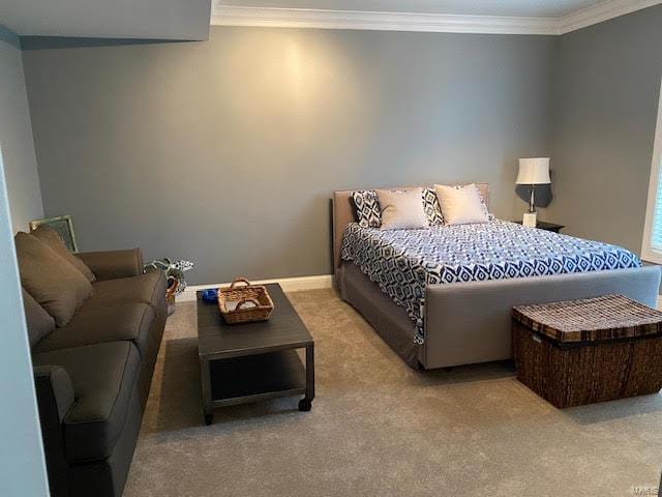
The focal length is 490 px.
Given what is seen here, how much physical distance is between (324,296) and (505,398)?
214 cm

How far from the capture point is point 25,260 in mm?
2557

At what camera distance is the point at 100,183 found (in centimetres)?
408

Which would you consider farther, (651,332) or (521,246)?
(521,246)

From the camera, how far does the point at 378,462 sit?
2115 millimetres

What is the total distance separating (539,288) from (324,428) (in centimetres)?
149

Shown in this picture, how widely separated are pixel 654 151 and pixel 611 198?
0.56 m

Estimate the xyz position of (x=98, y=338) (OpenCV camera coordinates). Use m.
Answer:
(-1.11, 0.43, 2.32)

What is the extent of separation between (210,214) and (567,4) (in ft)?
11.9

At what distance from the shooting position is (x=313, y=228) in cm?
462

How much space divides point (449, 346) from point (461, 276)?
41 centimetres

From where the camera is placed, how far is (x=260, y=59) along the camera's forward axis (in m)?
4.22

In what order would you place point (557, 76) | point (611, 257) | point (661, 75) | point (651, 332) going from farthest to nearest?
1. point (557, 76)
2. point (661, 75)
3. point (611, 257)
4. point (651, 332)

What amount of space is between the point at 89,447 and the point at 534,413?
205cm

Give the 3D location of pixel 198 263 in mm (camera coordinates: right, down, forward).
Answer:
(-1199, 135, 4391)

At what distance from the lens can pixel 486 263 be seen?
2.93 metres

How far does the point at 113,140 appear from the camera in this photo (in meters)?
4.05

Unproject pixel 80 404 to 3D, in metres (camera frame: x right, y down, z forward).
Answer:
(-0.89, 0.56, 1.74)

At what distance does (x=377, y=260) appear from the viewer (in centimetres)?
358

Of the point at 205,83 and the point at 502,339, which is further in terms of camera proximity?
the point at 205,83

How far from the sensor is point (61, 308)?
2.54m

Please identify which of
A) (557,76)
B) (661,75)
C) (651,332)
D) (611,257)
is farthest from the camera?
(557,76)

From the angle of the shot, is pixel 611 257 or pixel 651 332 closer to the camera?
pixel 651 332
